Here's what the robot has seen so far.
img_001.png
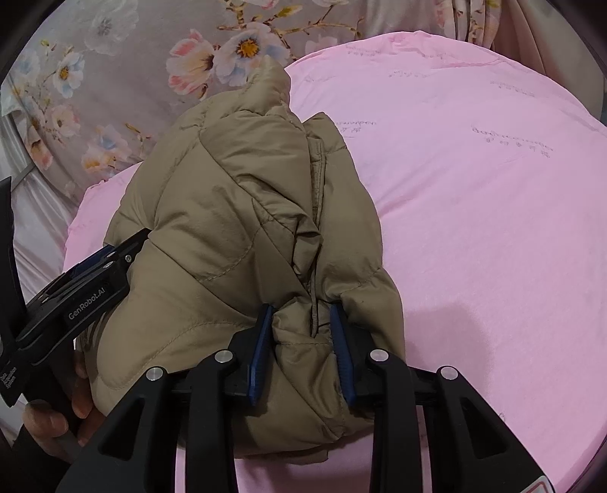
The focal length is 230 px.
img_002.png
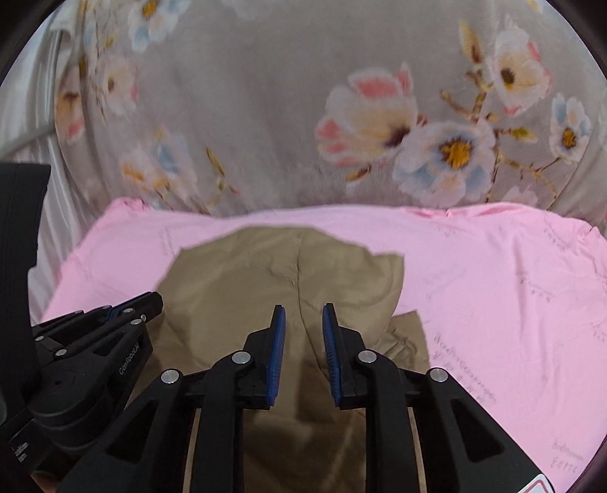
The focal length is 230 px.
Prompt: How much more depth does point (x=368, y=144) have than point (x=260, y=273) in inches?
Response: 6.8 inches

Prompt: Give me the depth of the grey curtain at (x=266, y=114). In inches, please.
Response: 13.5 inches

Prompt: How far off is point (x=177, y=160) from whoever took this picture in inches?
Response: 16.9 inches

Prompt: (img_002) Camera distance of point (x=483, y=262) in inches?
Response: 12.0 inches

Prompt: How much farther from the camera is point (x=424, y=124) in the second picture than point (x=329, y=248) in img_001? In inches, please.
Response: 7.9 inches

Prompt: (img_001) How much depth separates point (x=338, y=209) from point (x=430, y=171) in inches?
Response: 1.4 inches

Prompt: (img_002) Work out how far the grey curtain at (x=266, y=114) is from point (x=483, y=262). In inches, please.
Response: 17.4 inches

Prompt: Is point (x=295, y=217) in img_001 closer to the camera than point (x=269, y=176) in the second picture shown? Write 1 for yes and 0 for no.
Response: 1

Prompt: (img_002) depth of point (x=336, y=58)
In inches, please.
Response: 10.2 inches

